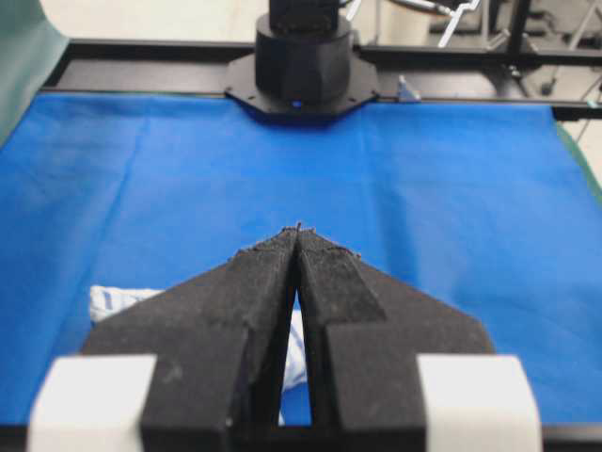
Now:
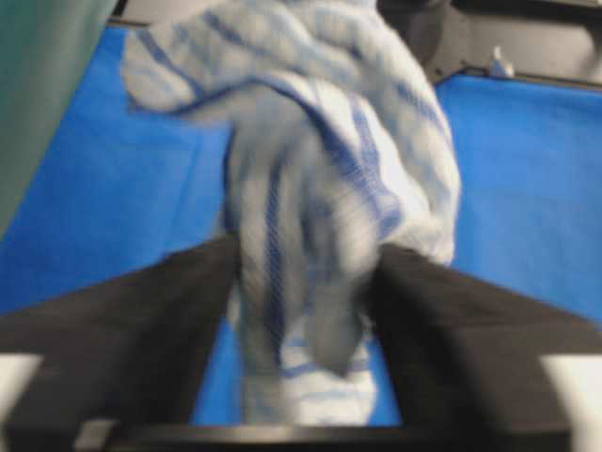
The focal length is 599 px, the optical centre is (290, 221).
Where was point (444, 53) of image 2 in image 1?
[355, 87]
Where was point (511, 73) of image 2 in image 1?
[418, 97]
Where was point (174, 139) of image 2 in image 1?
[105, 170]
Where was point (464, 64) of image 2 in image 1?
[374, 94]
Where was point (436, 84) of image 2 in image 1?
[351, 109]
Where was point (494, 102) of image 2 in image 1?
[406, 120]
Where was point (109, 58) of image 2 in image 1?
[41, 118]
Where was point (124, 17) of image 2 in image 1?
[58, 87]
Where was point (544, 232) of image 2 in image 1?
[469, 205]
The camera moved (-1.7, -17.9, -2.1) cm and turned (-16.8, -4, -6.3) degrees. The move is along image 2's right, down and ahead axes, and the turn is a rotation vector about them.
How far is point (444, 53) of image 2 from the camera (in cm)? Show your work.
Same point in image 1: (355, 87)
Lens distortion: small
With the camera's turn undone = (355, 87) rotated by (16.8, 4, 6.3) degrees = (435, -107)
Disparity in y = -107 - 53 = -160 px
Pixels from centre = -107 - 221 = -328 px
Depth = (focal length * move down - pixels from centre * move ahead) / disparity = (599 * (-17.9) - (-328) * (-2.1)) / (-160) = (-10722.1 - 688.8) / (-160) = -11410.9 / (-160) = 71.3 cm
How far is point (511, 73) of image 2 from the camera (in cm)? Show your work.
Same point in image 1: (418, 97)
Lens distortion: small
With the camera's turn undone = (418, 97) rotated by (16.8, 4, 6.3) degrees = (505, -88)
Disparity in y = -88 - 73 = -161 px
Pixels from centre = -88 - 221 = -309 px
Depth = (focal length * move down - pixels from centre * move ahead) / disparity = (599 * (-17.9) - (-309) * (-2.1)) / (-161) = (-10722.1 - 648.9) / (-161) = -11371 / (-161) = 70.6 cm
